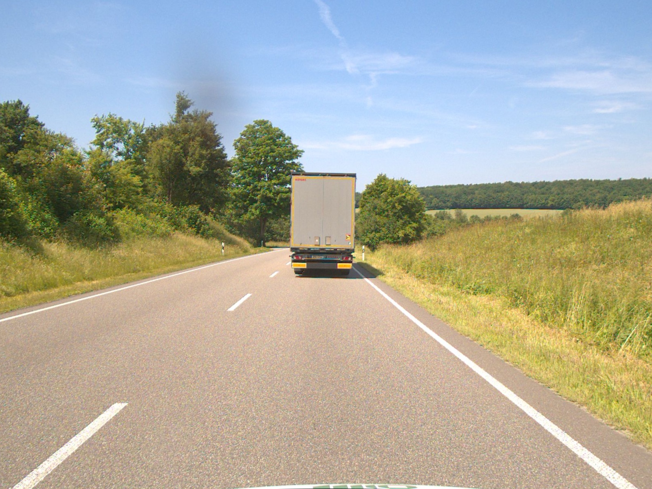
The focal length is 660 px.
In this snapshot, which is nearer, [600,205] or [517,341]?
[517,341]

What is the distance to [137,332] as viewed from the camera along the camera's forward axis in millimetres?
10551

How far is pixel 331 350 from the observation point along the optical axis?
913cm

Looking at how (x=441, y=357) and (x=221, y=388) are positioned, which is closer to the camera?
(x=221, y=388)

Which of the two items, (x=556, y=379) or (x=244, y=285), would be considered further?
(x=244, y=285)

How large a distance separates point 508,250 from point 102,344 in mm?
19310

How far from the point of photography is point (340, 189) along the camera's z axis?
81.6 ft

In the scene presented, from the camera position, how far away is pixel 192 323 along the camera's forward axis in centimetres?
1184

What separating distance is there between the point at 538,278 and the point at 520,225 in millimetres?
18288

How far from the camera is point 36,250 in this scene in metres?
24.9

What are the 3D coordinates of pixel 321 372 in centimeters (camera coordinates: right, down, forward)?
(-5, 140, 757)

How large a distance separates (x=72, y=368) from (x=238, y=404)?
258 centimetres

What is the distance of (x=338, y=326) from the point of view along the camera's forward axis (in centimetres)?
1170

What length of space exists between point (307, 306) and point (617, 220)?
12.9m

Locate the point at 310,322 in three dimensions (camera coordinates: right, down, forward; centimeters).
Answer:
(-28, 136, 1197)

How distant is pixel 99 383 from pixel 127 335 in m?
3.52

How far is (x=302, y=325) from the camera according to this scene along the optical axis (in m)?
11.6

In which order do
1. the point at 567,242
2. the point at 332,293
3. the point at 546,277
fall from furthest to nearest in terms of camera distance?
the point at 567,242
the point at 332,293
the point at 546,277

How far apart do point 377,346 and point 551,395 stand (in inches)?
128

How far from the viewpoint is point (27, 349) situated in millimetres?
8848

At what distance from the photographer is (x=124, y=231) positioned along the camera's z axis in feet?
132

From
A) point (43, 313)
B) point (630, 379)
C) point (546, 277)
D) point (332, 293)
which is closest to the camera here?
point (630, 379)

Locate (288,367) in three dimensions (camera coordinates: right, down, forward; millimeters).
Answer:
(-449, 1402, 7899)
